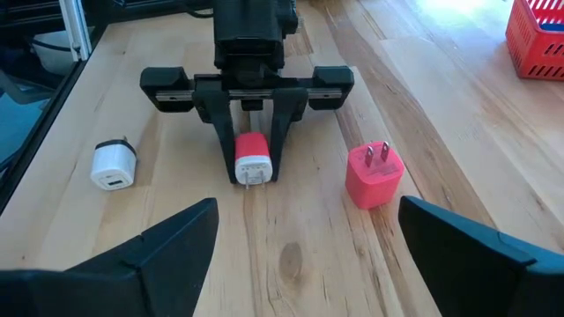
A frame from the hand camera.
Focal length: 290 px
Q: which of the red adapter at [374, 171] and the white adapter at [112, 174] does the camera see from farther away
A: The white adapter
